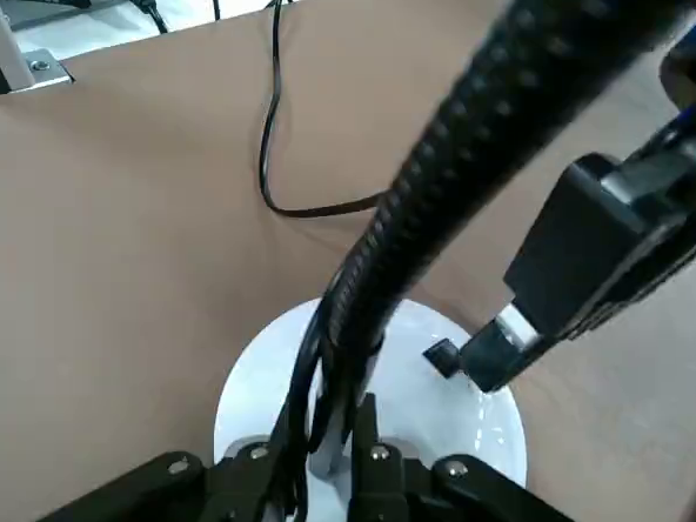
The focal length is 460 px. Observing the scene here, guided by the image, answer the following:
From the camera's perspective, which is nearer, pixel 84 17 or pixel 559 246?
pixel 559 246

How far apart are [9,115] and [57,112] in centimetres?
2.6

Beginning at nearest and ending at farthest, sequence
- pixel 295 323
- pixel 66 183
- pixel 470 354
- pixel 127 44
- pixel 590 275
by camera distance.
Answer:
pixel 590 275, pixel 470 354, pixel 295 323, pixel 66 183, pixel 127 44

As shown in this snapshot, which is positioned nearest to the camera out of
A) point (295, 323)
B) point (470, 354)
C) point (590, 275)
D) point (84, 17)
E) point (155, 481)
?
point (155, 481)

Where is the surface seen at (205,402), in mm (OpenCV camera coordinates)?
(-65, 65, 209)

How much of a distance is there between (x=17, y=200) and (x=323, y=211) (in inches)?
6.87

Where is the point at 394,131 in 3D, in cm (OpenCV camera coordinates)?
(3.5, -9.9, 34.8)

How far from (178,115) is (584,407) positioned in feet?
1.030

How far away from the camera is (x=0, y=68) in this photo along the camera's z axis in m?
0.295

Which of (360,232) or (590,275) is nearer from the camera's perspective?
(590,275)

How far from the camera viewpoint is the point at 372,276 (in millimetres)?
62

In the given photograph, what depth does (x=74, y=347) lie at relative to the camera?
215 mm

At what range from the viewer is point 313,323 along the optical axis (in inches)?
3.72

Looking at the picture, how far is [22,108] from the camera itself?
0.303 metres

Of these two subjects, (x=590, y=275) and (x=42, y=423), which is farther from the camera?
(x=42, y=423)

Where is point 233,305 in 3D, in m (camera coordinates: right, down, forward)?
(-0.060, 0.023, 0.241)

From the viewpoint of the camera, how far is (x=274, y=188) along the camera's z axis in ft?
0.968

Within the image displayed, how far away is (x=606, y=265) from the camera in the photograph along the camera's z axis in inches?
4.61

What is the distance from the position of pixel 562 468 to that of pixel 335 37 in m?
0.384

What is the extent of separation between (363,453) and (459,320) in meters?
0.155

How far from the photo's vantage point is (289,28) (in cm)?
41.5

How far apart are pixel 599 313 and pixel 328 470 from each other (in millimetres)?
103

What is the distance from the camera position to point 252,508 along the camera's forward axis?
81mm
